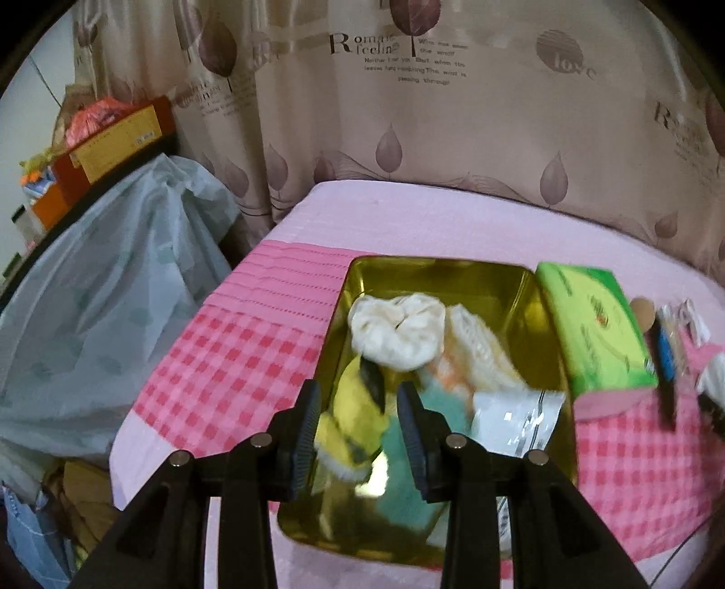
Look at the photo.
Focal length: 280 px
The yellow plush toy at pixel (x=358, y=408) — depth? Use cm. No need to be exact. Just the number.
16
At what distance from the camera does the gold tin at pixel (x=435, y=265) appear? Use cm. No need to be exact. Just the number.
25
Find the difference in distance from the camera, the cream cloth at pixel (x=399, y=331) versus the white packet at pixel (x=517, y=422). Use cm. No need to be exact. Just the number.
5
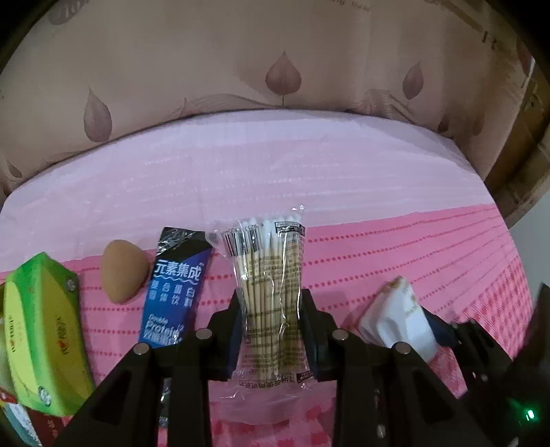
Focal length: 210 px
The blue-black sachet at pixel (x=175, y=285) — depth? Use cm. No need to be exact. Just the number.
14
At what distance from the camera does the tan makeup sponge at pixel (x=122, y=270) appear? Use cm. No need to be exact. Just the number.
13
